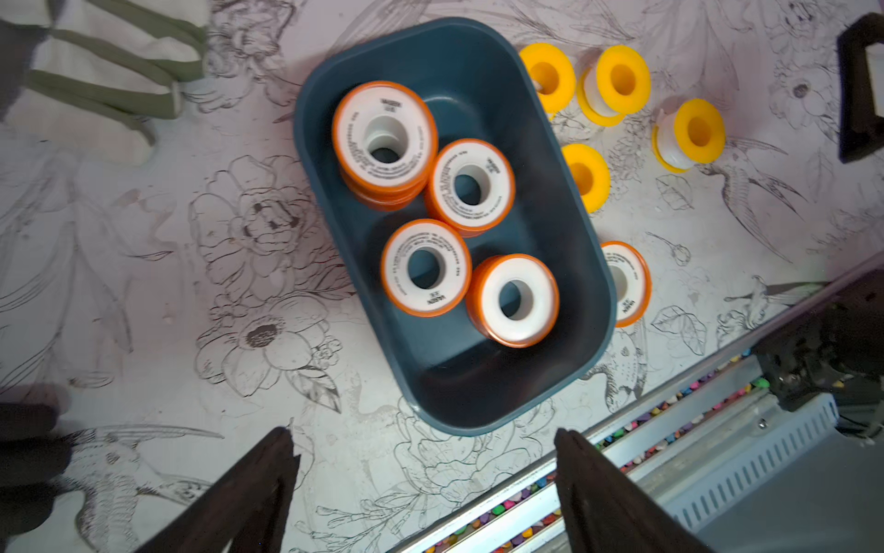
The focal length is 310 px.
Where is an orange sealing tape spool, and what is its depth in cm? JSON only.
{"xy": [520, 329], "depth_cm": 24.7}
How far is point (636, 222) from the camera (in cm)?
30.3
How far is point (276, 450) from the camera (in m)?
0.09
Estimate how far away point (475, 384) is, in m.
0.25
